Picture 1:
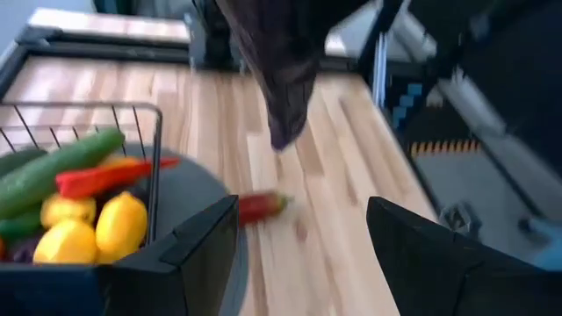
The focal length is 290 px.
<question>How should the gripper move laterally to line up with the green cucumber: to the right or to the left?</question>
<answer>Left</answer>
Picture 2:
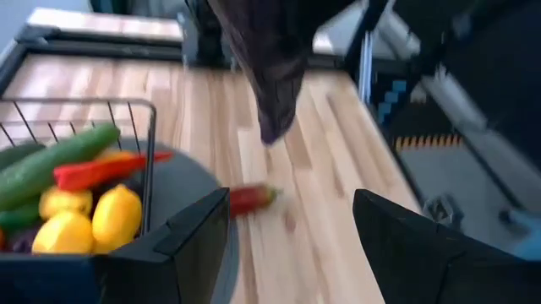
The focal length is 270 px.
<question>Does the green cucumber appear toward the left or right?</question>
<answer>Left</answer>
